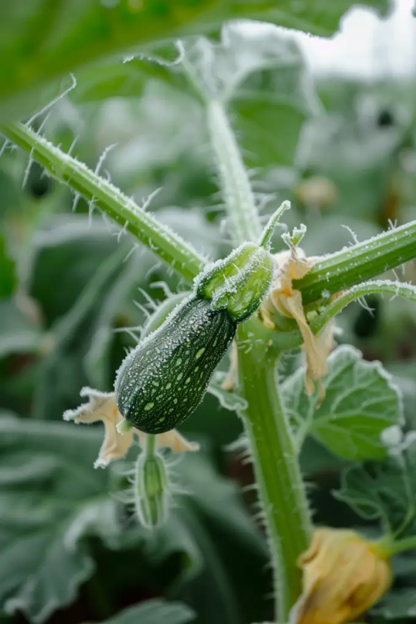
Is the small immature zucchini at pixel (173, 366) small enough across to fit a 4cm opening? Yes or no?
Yes.
